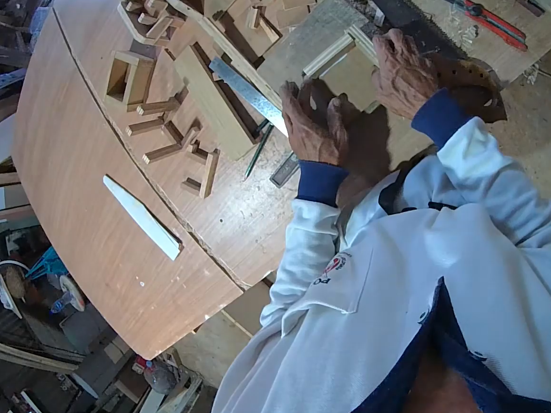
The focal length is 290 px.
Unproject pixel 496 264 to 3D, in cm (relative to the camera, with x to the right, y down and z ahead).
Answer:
(15.9, 4.5, 16.8)

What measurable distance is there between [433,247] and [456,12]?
39.7 cm

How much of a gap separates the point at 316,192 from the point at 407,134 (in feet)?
0.613

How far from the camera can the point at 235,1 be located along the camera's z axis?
0.454m

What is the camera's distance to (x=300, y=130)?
38.4cm

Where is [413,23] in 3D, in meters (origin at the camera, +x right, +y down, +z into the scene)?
(0.203, -0.292, 0.359)

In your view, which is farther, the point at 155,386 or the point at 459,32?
the point at 155,386

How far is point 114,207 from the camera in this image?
751mm

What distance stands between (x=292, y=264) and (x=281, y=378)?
0.201m

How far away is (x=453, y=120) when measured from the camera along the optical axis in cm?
29.0

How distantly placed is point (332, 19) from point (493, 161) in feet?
1.029

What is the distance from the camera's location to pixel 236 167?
22.26 inches

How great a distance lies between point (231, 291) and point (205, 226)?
17.2 centimetres

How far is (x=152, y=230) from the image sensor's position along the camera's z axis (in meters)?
0.708

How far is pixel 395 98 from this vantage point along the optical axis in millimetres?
323

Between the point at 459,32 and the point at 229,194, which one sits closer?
the point at 459,32

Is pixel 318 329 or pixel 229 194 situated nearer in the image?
pixel 318 329

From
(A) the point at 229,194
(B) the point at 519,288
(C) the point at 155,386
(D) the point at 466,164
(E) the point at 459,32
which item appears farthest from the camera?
(C) the point at 155,386

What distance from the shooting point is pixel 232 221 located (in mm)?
616

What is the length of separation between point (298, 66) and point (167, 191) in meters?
0.413

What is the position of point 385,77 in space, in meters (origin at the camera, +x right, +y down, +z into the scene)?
(0.133, -0.162, 0.323)

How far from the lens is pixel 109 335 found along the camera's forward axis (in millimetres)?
1893

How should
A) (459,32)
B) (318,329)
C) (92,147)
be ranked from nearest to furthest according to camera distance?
(318,329) < (459,32) < (92,147)
